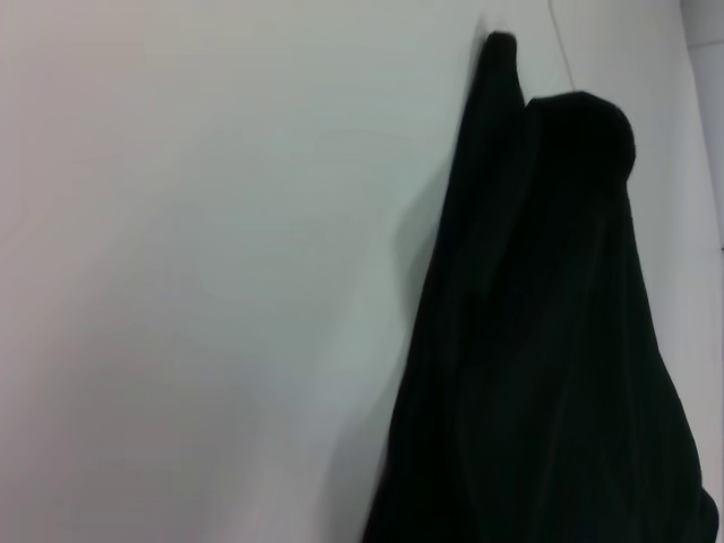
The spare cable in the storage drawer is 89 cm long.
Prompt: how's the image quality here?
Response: soft, with little detail in the dark areas

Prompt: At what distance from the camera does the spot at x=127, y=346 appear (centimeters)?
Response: Roughly 12.5 centimeters.

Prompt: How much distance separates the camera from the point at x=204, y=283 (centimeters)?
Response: That's 14.2 centimeters.

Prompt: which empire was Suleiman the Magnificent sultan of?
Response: the Ottoman Empire

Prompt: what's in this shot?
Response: A black, folded, fabric-like item against a plain pale surface, with a thin line running up from near its top.

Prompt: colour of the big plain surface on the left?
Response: white to pale grey

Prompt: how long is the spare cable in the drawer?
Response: The spare cable is 89 cm long.

